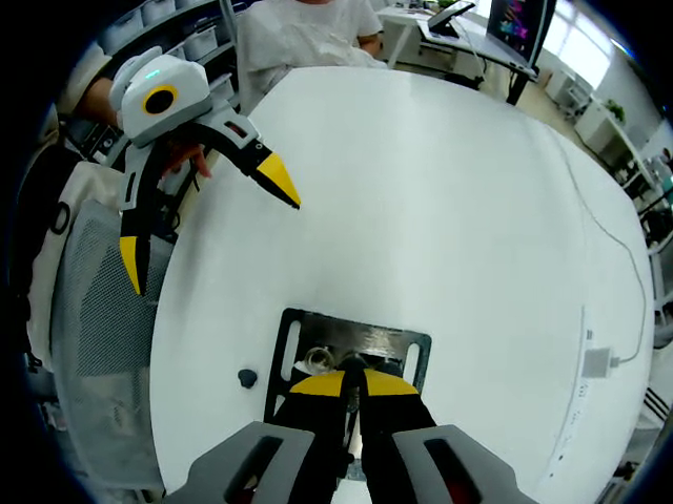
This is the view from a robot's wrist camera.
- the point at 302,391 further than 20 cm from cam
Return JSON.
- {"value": false}
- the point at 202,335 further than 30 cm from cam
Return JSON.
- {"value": false}
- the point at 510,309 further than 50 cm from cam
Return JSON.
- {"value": false}
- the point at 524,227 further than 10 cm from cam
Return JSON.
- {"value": true}
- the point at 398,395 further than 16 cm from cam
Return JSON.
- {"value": false}
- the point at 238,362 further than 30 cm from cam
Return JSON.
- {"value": false}
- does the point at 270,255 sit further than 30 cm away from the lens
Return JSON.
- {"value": false}
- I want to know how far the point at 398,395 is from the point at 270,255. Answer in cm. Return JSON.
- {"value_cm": 18.3}
